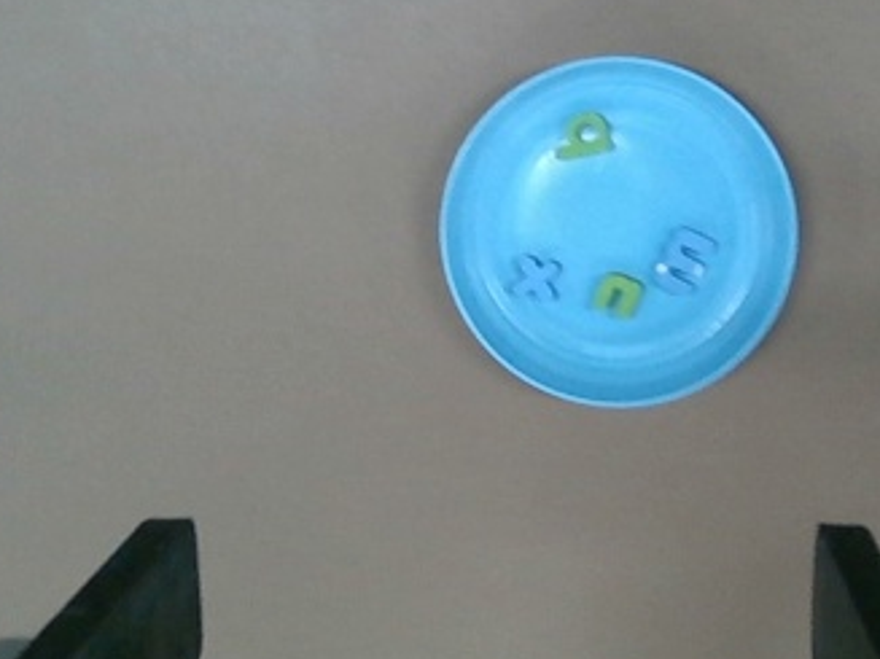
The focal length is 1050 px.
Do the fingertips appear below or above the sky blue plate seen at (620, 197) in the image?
below

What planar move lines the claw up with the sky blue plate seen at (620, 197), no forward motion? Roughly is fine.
right by 4 cm and up by 2 cm

